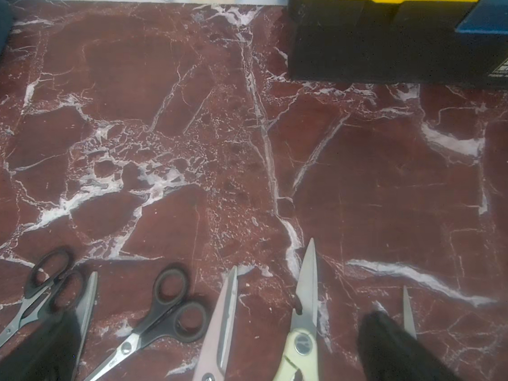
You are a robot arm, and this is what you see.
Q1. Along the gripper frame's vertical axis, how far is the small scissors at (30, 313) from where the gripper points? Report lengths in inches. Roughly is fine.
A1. down by 7 inches

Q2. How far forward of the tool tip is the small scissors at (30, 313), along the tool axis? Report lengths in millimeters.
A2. 131 millimeters

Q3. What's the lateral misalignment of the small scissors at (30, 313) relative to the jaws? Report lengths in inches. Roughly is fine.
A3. left by 7 inches

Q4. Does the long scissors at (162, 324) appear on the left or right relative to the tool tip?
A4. left

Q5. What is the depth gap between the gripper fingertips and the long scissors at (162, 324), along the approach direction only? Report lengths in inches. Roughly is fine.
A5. 5 inches

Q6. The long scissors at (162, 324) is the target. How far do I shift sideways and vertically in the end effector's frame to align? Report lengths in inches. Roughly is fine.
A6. left by 2 inches and down by 7 inches

